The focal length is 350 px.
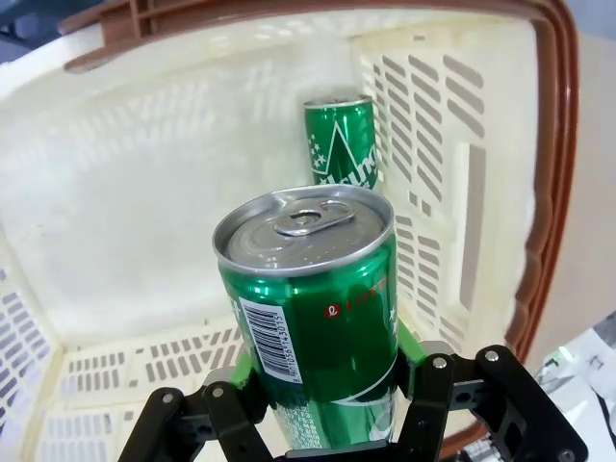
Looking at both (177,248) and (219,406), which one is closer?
(219,406)

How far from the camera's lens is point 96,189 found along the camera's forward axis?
255mm

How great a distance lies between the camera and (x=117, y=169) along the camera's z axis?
253 mm

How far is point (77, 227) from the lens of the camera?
0.264 metres

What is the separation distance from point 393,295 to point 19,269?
0.358m

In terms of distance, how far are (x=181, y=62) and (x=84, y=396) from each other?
0.308m

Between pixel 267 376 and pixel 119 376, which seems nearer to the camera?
pixel 267 376

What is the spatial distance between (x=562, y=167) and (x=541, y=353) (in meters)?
0.610

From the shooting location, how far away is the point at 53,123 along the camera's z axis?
21.8cm

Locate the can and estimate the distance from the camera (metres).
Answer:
(313, 317), 0.094 metres

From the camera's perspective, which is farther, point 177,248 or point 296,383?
point 177,248

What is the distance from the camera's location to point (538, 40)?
0.085 metres

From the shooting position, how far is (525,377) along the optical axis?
8.9 cm

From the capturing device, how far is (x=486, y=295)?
161 millimetres

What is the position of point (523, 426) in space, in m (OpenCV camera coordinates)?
(0.057, 0.049, 0.074)

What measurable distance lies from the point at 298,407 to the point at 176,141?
0.746 ft

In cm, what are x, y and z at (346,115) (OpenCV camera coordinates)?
(2.2, -9.3, 23.4)

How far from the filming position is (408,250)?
0.837 ft
